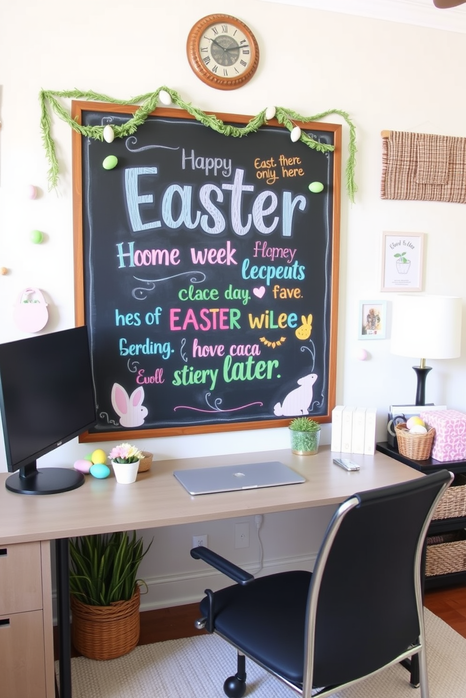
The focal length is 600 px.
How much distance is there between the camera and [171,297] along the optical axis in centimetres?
238

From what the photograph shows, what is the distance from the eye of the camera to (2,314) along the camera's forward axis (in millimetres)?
2186

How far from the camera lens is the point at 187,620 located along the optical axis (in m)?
2.45

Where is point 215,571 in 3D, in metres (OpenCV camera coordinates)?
(-0.07, 0.97, 2.61)

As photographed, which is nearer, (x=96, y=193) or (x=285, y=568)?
(x=96, y=193)

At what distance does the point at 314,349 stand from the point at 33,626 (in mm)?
1506

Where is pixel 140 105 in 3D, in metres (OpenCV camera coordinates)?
(-0.35, -0.92, 2.27)

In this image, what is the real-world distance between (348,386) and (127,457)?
3.59 ft

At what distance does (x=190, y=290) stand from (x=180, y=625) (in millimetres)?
1346

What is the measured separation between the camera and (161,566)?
2.52 m

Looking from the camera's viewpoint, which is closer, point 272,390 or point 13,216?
point 13,216

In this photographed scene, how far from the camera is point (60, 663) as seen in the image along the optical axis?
182cm

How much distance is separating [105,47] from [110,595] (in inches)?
79.2

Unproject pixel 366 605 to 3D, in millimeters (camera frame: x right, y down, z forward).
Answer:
(340, 656, 1534)

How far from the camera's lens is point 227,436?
2.53m

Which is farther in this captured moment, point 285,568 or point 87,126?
point 285,568

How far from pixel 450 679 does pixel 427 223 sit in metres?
1.85

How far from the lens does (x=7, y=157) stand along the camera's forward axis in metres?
2.14

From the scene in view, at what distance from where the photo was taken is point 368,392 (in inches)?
108

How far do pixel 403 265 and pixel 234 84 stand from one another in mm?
1066

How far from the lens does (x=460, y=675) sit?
214cm
